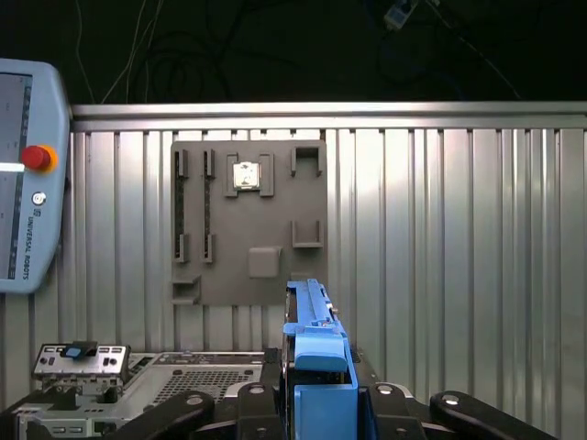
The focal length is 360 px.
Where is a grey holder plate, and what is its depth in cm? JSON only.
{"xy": [249, 225], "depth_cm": 47.9}
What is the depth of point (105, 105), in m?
0.489
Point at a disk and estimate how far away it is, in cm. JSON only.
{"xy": [314, 342], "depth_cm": 13.1}
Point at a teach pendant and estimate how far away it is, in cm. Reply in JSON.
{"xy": [23, 175], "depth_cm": 45.5}
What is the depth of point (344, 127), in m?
0.491
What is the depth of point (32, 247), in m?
0.454
